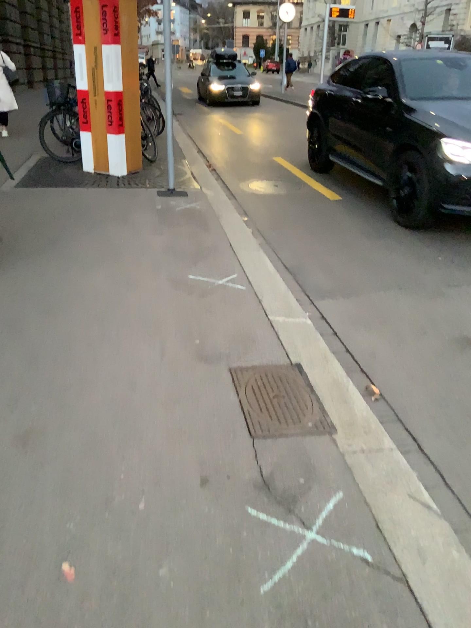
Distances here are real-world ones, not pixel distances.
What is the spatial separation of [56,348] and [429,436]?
72.1 inches

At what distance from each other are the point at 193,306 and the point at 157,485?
58.0 inches

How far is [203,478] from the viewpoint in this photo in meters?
1.87

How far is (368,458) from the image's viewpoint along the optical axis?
201 centimetres

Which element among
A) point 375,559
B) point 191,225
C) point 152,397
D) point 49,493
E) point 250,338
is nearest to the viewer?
point 375,559

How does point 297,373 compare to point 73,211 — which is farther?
point 73,211

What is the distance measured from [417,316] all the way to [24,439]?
2459 mm

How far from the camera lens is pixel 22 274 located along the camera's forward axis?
3.52 m

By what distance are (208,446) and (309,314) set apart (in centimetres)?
154

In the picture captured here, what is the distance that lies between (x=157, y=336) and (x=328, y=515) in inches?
55.2

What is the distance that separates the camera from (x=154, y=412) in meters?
2.21

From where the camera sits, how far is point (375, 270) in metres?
4.11

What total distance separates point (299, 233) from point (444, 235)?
136 cm

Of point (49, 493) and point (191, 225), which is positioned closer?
point (49, 493)

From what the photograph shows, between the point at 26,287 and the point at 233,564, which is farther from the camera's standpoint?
the point at 26,287

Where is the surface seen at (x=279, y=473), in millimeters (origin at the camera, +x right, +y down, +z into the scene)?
(165, 610, 1907)

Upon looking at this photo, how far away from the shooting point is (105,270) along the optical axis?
3627 millimetres

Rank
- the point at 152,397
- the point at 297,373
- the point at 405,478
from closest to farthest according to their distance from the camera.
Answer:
the point at 405,478 < the point at 152,397 < the point at 297,373

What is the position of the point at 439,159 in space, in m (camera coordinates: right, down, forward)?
(1.86, -1.35, 4.74)

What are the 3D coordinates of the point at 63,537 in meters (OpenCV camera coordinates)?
(-0.53, 0.71, 1.61)

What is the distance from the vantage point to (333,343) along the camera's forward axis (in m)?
3.02

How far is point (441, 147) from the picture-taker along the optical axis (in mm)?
4727

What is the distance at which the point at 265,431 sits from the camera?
2.13m
